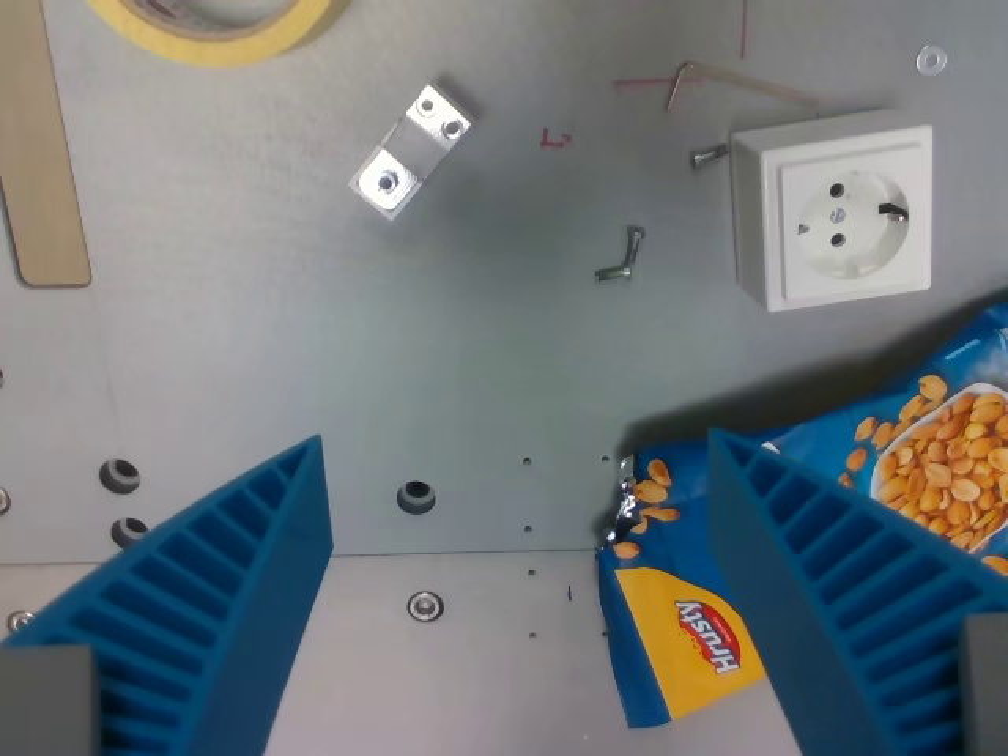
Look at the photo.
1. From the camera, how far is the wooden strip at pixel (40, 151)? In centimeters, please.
approximately 38cm
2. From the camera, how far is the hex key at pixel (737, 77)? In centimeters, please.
approximately 37cm
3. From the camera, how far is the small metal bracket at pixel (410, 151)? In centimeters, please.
approximately 36cm
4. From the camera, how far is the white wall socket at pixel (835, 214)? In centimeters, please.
approximately 36cm
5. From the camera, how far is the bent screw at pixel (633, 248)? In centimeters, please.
approximately 39cm
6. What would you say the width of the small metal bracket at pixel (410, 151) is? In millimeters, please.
approximately 21mm
